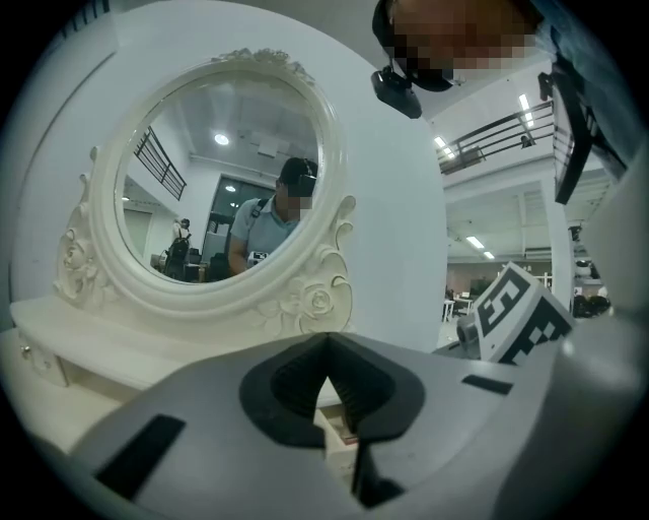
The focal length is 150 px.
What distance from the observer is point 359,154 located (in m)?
0.374

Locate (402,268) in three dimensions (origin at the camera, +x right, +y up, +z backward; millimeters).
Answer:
(230, -36, -429)

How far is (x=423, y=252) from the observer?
1.608 ft

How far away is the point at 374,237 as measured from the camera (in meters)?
0.384

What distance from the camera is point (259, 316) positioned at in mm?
234

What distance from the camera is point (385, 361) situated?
61 mm

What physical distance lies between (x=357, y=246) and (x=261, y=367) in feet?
1.081

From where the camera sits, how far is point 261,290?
0.742ft

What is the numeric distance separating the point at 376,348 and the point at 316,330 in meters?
0.227

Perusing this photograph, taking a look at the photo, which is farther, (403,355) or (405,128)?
(405,128)

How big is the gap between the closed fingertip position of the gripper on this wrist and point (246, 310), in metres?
0.181

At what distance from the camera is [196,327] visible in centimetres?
18.7

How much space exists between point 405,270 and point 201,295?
1.624ft

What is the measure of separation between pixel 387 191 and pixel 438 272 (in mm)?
405

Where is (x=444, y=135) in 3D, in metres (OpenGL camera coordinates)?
(2.419, 2.462, -2.117)

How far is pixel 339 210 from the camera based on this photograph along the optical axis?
29.8 centimetres

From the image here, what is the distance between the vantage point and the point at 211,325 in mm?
199

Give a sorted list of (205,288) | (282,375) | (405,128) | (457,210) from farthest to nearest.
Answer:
(457,210)
(405,128)
(205,288)
(282,375)

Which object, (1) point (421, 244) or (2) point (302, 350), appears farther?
(1) point (421, 244)

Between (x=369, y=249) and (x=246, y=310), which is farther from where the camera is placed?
(x=369, y=249)

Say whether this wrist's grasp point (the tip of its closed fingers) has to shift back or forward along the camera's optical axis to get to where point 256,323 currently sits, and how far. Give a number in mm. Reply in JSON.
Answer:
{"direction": "forward", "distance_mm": 121}

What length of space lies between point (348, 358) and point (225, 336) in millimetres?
233

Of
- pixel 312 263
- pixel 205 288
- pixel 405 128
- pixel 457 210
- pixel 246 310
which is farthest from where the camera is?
pixel 457 210

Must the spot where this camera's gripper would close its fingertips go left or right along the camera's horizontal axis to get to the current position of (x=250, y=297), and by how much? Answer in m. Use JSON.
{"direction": "left", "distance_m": 0.124}

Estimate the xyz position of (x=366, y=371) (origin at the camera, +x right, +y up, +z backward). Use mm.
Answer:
(20, -55, -62)

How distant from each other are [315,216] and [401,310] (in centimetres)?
37.4

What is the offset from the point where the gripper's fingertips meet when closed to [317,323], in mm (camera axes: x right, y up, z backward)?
(-22, -74, -167)
